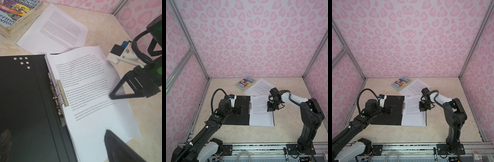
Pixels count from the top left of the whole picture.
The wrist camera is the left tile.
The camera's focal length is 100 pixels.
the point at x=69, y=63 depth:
0.33m.
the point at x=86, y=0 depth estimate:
0.58m.
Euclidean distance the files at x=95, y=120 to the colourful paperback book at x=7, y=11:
0.40m.
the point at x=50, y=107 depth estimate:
0.24m.
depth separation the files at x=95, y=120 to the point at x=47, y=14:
0.08m.
